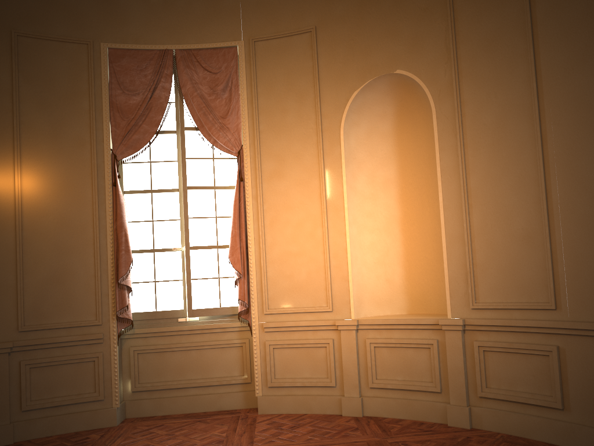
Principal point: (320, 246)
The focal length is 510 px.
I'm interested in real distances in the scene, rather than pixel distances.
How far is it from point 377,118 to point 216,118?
164 cm

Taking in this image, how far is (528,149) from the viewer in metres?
3.88

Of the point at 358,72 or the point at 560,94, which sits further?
the point at 358,72

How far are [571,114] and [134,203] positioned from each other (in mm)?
4118

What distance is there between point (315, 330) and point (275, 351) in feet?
1.53

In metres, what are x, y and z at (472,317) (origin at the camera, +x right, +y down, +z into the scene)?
(1.25, 0.59, 4.24)

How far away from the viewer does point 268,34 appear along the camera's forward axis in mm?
5246

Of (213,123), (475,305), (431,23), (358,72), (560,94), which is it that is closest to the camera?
(560,94)

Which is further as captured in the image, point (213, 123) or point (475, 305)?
point (213, 123)

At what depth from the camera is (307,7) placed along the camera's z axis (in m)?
5.15

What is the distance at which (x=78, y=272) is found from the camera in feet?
16.2

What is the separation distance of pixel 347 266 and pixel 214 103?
2183 mm

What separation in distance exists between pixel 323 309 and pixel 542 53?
2.83 m

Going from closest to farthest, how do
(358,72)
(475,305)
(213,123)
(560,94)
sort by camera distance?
(560,94), (475,305), (358,72), (213,123)

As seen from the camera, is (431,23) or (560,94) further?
(431,23)

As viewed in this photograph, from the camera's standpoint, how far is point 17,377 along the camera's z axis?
183 inches

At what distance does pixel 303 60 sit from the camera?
202 inches

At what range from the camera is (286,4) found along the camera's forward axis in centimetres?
521

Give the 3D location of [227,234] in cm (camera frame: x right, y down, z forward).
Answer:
(-97, -13, 538)

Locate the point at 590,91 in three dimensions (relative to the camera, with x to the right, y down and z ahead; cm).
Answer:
(182, -105, 347)

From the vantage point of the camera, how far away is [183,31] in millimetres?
5315

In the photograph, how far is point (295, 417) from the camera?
4833 mm

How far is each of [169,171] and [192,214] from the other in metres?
0.55
